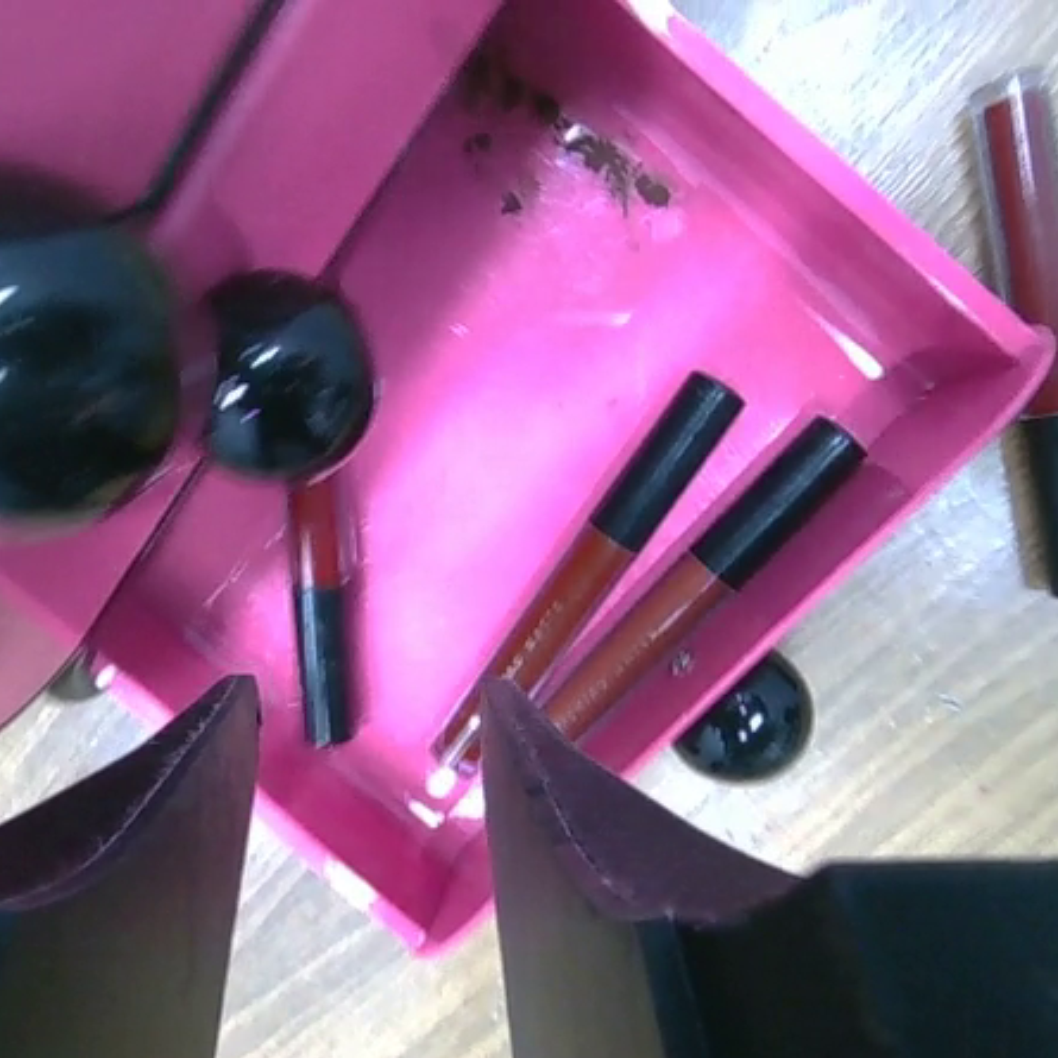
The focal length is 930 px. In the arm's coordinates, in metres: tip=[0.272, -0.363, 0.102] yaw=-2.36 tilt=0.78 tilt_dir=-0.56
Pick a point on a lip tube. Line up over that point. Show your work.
Lip tube: pixel (1023, 184)
Where the gripper would land: (452, 622)
Offset right in the picture ≈ 0.114 m
Offset up in the picture ≈ 0.090 m
Picture right, in the arm's axes = (cos(yaw), sin(yaw)) = (cos(-2.36), sin(-2.36)) = (-0.710, -0.704)
Picture up, in the arm's axes = (-sin(yaw), cos(yaw)) = (0.704, -0.710)
Move = offset right × picture right + offset up × picture up = 0.114 × (-0.710, -0.704) + 0.090 × (0.704, -0.710) = (-0.018, -0.144) m
Goal = tip + move = (0.272, -0.363) + (-0.018, -0.144) = (0.254, -0.507) m
Length of the move = √((-0.018)² + (-0.144)²) = 0.145 m
Lined up before the move (within 0.02 m)? 0.145 ≥ 0.02, so no
